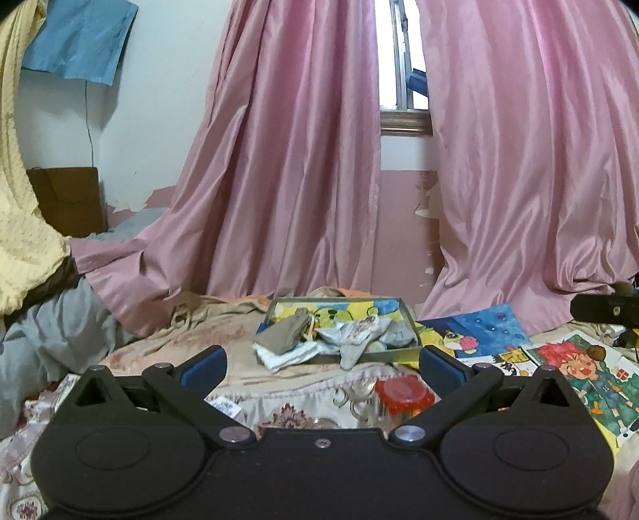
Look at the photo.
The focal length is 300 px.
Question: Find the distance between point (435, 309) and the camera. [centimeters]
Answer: 79.2 centimeters

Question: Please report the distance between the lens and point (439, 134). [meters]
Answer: 0.740 meters

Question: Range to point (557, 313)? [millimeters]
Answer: 706 millimeters

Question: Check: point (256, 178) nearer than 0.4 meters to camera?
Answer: no

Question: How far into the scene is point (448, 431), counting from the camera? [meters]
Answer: 0.060 meters

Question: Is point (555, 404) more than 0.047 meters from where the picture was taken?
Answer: yes

